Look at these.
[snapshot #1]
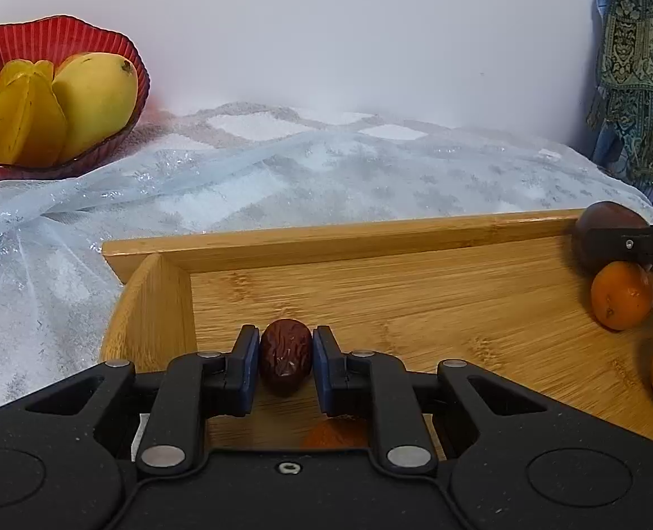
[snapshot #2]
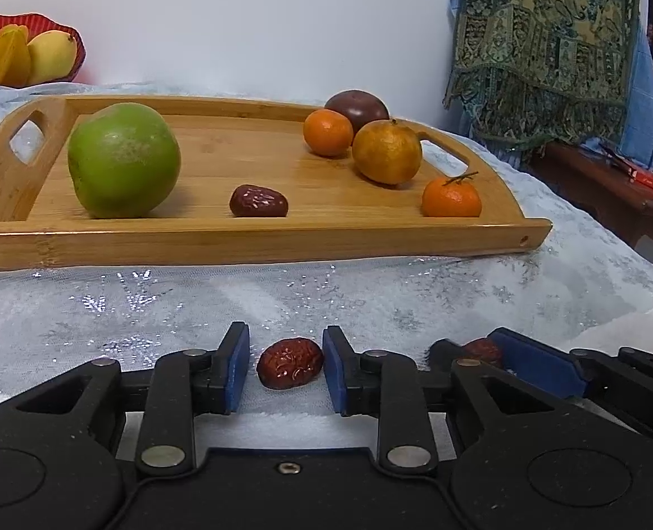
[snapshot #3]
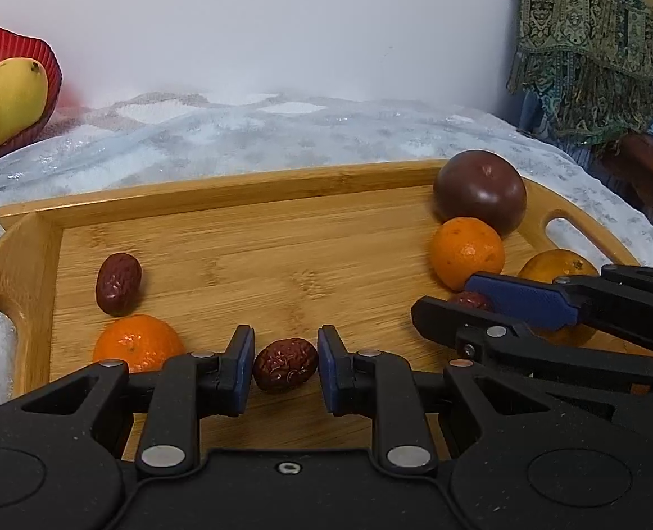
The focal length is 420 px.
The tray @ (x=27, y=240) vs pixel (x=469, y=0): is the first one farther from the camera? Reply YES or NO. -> NO
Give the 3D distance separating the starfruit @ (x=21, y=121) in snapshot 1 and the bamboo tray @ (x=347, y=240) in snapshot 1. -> 9.3 in
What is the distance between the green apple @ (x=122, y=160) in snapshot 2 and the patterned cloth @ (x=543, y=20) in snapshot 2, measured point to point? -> 34.3 in
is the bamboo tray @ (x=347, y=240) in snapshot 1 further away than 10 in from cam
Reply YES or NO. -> NO
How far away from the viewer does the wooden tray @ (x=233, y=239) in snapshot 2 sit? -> 7.1 in
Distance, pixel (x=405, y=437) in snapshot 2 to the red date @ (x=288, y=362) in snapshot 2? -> 3.0 in
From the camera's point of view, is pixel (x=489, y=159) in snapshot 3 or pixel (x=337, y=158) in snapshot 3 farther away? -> pixel (x=337, y=158) in snapshot 3
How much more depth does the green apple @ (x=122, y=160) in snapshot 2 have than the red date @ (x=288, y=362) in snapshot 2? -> 0.9 in
